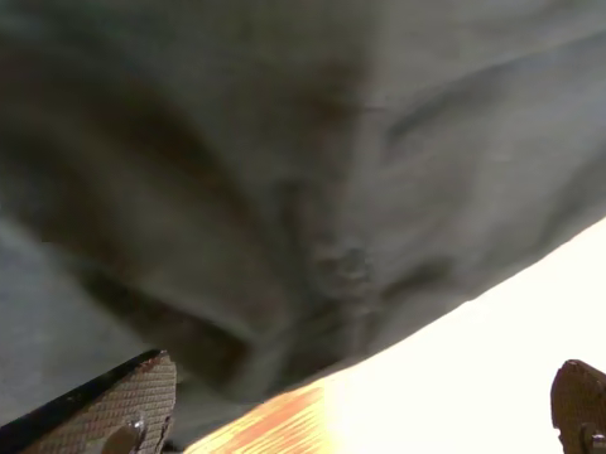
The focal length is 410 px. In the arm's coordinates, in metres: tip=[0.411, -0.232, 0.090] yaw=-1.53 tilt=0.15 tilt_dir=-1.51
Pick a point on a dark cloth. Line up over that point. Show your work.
Dark cloth: pixel (277, 163)
Going straight down, the gripper lands at: (333, 224)
Error right in the picture ≈ -0.020 m
Error up in the picture ≈ 0.028 m
Picture right, in the arm's axes = (cos(yaw), sin(yaw)) = (cos(-1.53), sin(-1.53)) = (0.041, -0.999)
Picture up, in the arm's axes = (-sin(yaw), cos(yaw)) = (0.999, 0.041)
Move = error right × picture right + error up × picture up = -0.020 × (0.041, -0.999) + 0.028 × (0.999, 0.041) = (0.027, 0.021) m
Goal = tip + move = (0.411, -0.232) + (0.027, 0.021) = (0.438, -0.211) m
Length of the move = √(0.027² + 0.021²) = 0.034 m
Lined up before the move (within 0.02 m)? 0.034 ≥ 0.02, so no
